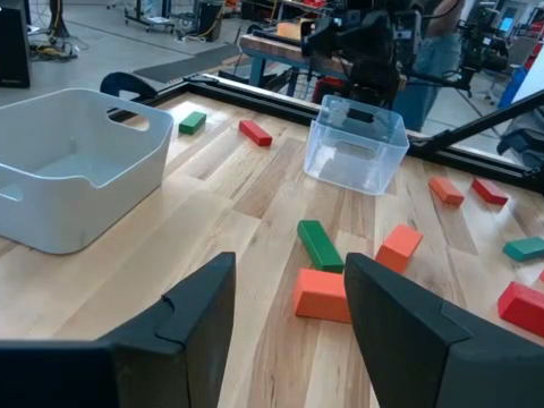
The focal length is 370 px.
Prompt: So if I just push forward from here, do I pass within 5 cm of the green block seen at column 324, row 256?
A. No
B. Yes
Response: A

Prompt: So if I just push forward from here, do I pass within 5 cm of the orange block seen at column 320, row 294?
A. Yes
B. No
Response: B

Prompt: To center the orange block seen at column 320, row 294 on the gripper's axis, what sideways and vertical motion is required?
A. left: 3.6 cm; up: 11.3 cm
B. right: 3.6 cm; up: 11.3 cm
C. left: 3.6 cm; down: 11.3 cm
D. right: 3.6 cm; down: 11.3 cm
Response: D

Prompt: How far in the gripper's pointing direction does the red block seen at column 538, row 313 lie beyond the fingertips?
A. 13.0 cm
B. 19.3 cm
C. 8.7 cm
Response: B

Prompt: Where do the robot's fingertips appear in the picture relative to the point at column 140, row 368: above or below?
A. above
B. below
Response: A

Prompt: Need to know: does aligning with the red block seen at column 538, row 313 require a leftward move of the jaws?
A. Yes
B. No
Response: B

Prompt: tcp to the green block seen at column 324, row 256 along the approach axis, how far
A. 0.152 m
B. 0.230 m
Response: B

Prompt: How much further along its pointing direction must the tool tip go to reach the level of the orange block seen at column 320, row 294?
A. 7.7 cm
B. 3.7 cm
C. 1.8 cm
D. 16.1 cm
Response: D

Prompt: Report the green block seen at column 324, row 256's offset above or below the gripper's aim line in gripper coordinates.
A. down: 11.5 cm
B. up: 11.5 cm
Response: A

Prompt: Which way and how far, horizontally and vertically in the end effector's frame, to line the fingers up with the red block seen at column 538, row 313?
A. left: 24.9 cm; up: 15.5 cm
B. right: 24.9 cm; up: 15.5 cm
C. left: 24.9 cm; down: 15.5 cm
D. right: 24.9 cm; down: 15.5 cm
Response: D

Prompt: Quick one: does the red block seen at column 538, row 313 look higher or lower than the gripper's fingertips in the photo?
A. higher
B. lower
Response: B

